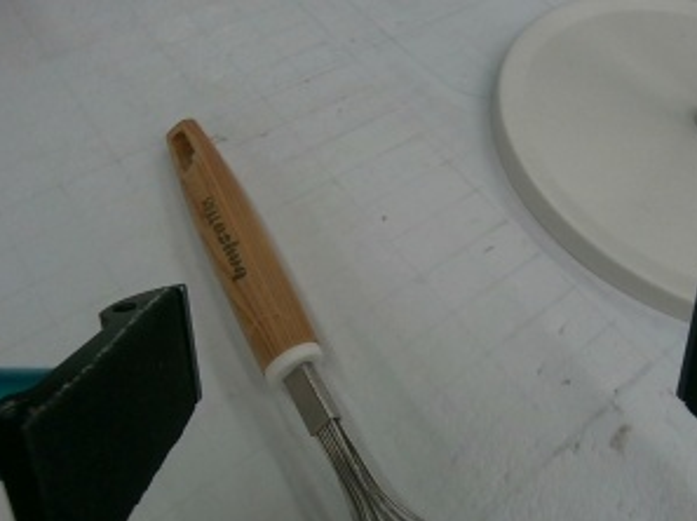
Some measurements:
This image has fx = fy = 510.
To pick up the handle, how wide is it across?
2.0 centimeters
